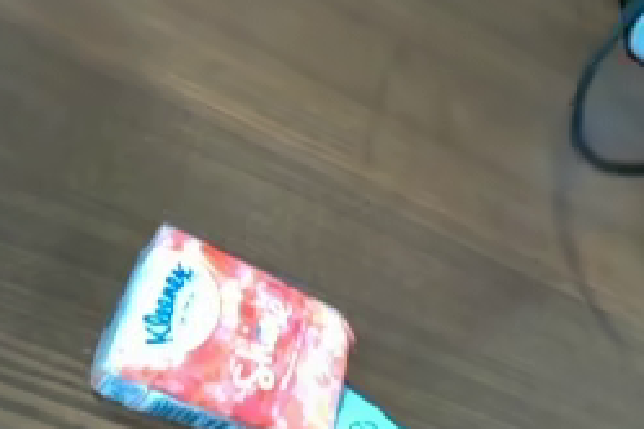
A grasp on the package seen at x=223, y=347 requires a jaw opening of about 7 centimeters.
The package seen at x=223, y=347 appears at a camera distance of 25 centimeters.
